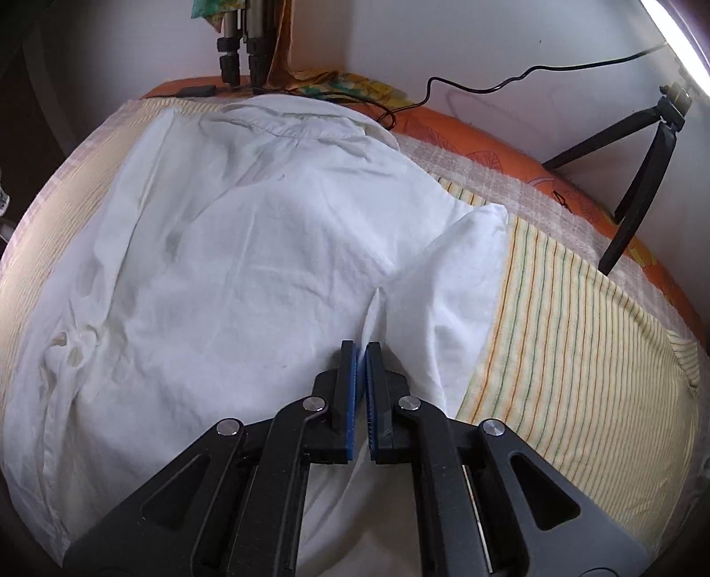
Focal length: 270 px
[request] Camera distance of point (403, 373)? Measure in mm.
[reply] 110 millimeters
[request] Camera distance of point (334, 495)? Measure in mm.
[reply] 91 millimeters
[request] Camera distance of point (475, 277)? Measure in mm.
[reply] 126 millimeters
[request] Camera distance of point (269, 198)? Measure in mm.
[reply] 151 millimeters
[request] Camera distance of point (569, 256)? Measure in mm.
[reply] 166 millimeters
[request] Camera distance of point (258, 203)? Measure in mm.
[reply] 150 millimeters
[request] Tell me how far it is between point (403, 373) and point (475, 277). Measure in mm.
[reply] 59 millimeters
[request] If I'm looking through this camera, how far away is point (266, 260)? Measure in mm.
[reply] 136 millimeters
